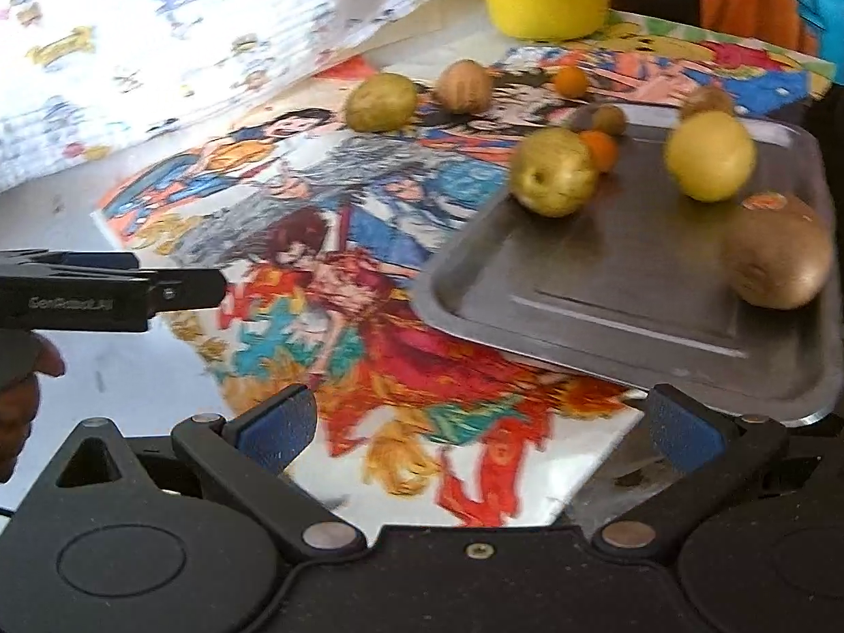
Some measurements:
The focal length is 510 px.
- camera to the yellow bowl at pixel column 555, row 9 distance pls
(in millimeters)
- 596 millimeters
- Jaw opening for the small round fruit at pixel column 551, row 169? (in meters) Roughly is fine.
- 0.05 meters
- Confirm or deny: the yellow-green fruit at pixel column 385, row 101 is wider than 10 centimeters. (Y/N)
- N
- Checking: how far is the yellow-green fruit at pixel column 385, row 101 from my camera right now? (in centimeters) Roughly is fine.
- 43 centimeters
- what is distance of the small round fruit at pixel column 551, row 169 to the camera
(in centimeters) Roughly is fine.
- 27 centimeters
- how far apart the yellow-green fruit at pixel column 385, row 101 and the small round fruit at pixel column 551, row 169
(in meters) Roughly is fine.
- 0.22 meters
